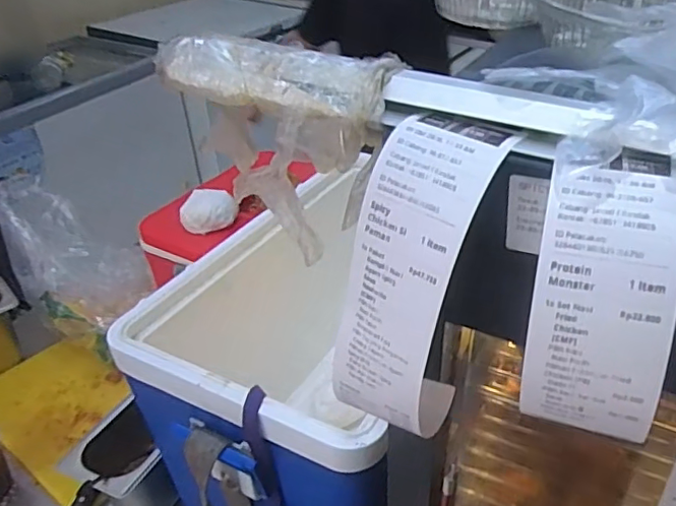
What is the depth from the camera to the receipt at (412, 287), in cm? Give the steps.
Opposite edges: (451, 119), (377, 417)
Real size across the view ≈ 16.1 cm
Size in pixels = √((451 − 377)² + (417 − 119)²) = 307 px
Focal length ≈ 580 px
Distance = focal length × real size / size in pixels = 580 × 16.1 / 307 = 30.4 cm
